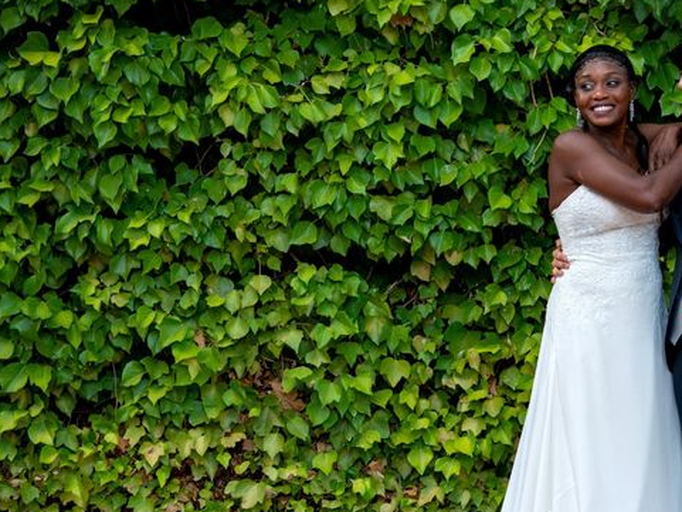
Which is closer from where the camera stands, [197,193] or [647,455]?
[647,455]

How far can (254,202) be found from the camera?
15.4 ft

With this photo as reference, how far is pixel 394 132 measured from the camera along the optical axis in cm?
452

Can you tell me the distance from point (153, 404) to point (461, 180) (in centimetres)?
160

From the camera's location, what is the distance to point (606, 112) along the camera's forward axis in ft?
12.5

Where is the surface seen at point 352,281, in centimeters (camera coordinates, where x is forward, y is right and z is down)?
(465, 5, 11)

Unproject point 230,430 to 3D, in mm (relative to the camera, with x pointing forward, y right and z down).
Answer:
(4806, -475, 750)

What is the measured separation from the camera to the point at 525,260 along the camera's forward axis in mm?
4629

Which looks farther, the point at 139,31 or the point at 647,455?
the point at 139,31

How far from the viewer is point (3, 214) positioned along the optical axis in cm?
476

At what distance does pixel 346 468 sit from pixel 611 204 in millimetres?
1705

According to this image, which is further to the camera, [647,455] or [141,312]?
[141,312]

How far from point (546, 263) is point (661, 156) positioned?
0.96m

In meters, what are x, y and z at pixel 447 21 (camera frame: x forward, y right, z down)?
(4.54, 0.43, -0.95)

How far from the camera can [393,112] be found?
456 centimetres

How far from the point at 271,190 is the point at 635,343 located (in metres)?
1.68

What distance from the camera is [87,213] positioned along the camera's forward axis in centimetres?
470

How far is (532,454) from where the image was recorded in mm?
3967

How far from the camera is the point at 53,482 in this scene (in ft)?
15.8

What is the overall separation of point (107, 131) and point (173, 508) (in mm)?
1626

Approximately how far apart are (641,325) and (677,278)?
0.68 ft
